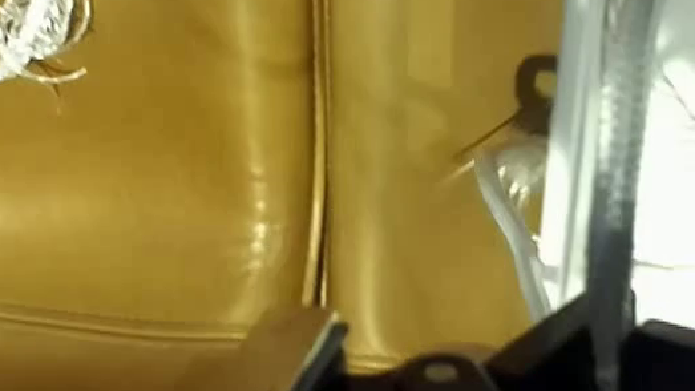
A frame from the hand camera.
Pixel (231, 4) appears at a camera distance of 40.8 cm.
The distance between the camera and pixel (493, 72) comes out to 39.9 cm.
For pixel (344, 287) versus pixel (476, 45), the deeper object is pixel (344, 287).
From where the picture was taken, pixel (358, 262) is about 44.9 cm away.
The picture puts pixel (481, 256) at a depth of 43.6 cm.
